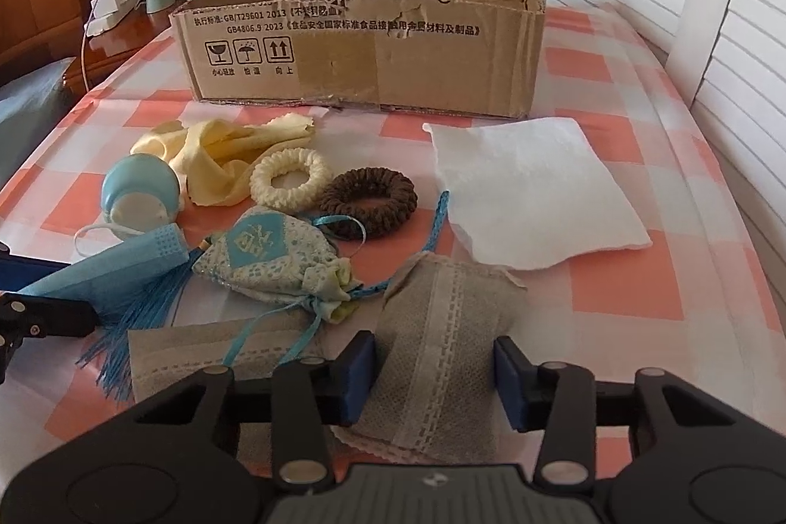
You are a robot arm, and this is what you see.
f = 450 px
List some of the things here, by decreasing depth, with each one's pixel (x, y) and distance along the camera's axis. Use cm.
white paper towel: [532, 194], 22.9 cm
brown hair tie: [339, 197], 21.6 cm
cream hair tie: [293, 201], 21.5 cm
light blue round container: [141, 192], 18.3 cm

